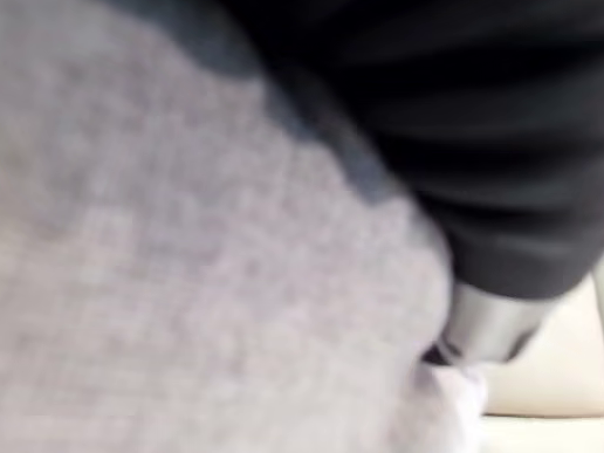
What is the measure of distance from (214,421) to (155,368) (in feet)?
0.051

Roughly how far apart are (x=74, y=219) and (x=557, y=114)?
0.108m

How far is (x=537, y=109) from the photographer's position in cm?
9.2

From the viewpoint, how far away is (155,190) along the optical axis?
61 millimetres

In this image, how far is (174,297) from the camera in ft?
0.199

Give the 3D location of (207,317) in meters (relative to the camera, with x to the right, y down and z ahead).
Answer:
(-0.017, 0.017, 0.063)

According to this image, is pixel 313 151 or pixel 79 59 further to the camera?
pixel 313 151

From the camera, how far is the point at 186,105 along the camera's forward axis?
68 millimetres

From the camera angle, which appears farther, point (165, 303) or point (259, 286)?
point (259, 286)

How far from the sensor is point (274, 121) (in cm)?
7.7

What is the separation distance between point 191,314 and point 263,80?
4.7 cm

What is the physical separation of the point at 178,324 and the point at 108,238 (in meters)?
0.019

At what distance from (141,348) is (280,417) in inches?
1.29

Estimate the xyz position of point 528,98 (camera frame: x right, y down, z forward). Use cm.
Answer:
(5.5, -3.1, 9.2)

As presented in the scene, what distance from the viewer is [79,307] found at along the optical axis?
0.174 feet

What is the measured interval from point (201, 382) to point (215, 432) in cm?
1.0

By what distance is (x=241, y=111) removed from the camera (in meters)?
0.074

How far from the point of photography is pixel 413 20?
0.240 feet

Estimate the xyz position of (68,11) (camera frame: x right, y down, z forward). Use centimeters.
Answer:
(-3.5, -3.2, 5.4)

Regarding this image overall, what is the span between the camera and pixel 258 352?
6.8 cm

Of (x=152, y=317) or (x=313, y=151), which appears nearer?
(x=152, y=317)
